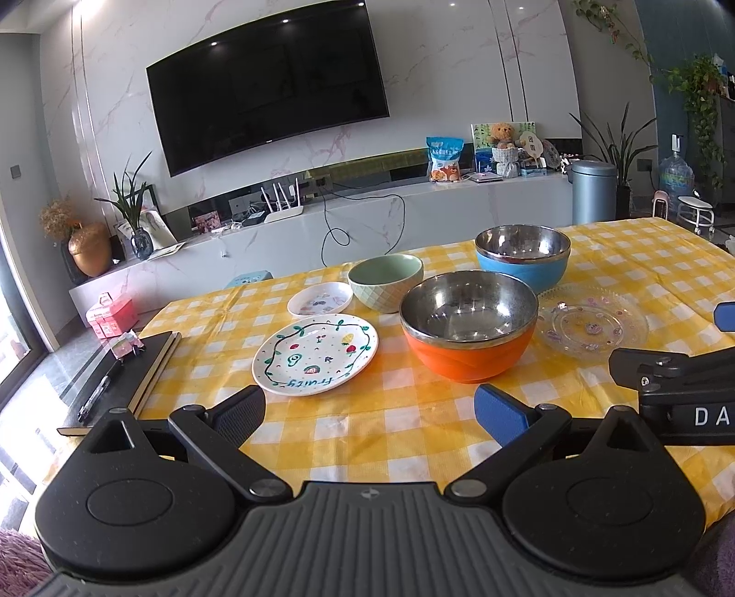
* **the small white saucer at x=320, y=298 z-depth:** 50.8 cm
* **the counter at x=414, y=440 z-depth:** 26.0 cm
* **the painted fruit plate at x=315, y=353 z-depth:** 38.3 cm
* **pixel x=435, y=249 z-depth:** 60.5 cm
